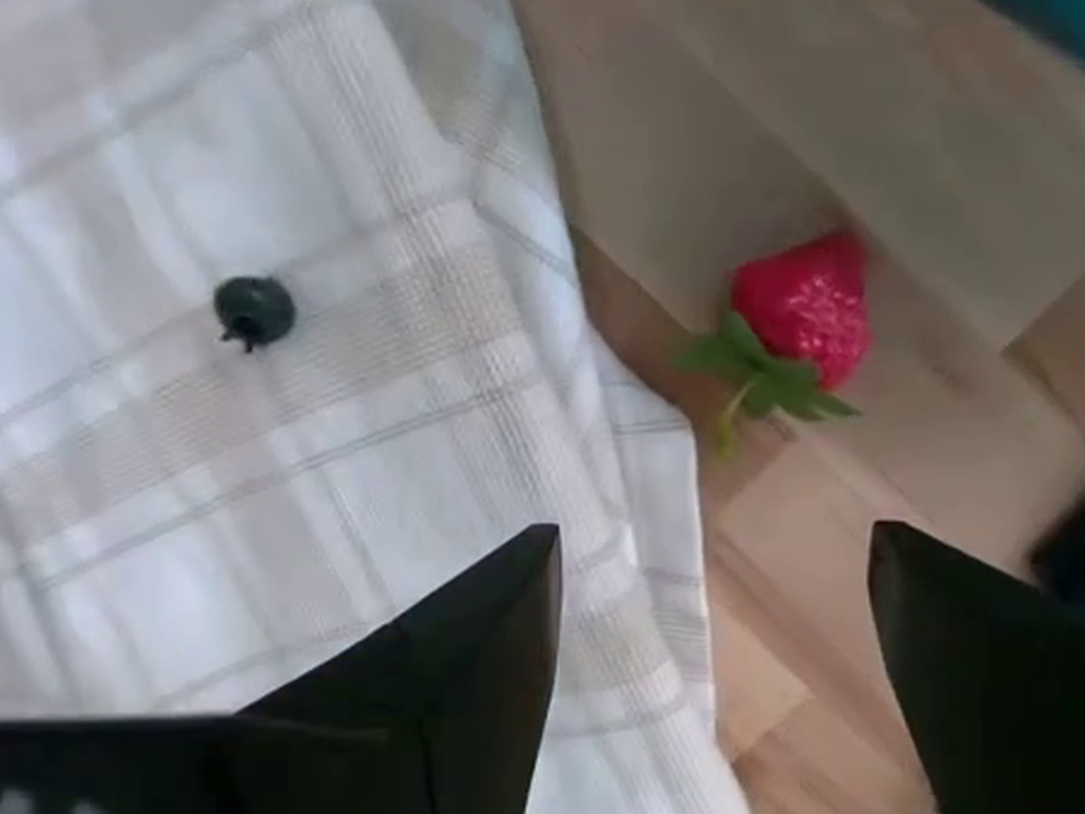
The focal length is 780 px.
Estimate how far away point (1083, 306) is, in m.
0.170
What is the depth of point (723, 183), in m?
0.173
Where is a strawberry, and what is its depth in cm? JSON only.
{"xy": [788, 344], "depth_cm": 14.9}
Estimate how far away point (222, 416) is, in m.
0.174
